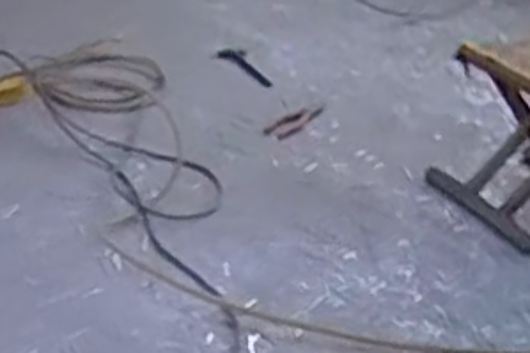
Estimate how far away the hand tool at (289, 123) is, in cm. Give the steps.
Edges: (264, 136), (324, 106)
Real size across the line of sight ≈ 13.0 cm
Size in the image = √((324 - 264)² + (136 - 106)²) = 67 px
Focal length ≈ 1010 px
Distance = focal length · real size / size in the image = 1010 · 13.0 / 67 = 196.0 cm
